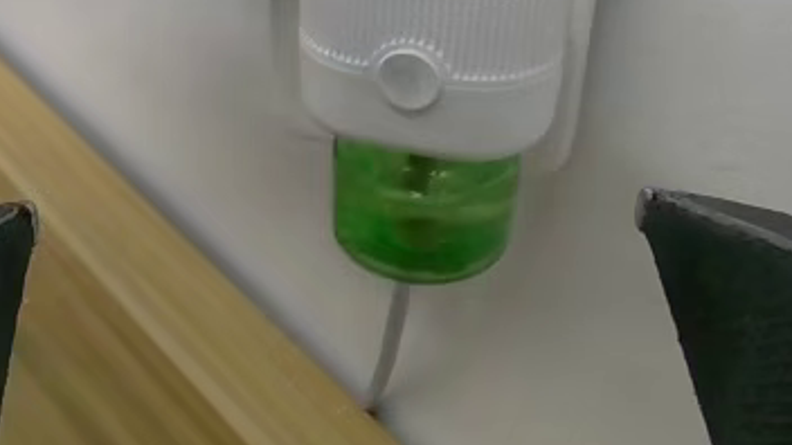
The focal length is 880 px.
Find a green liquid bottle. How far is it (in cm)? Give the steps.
Position in the image: (403, 241)
Endpoints: (336, 207), (508, 225)
Size in pixels = sqrt((508 - 336)**2 + (225 - 207)**2) = 173 px
Actual size ~ 4.4 cm
Depth = focal length * actual size / size in pixels = 880 * 4.4 / 173 = 22.4 cm
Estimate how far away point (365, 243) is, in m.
0.229
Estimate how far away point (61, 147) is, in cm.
52.4
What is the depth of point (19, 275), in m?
0.098
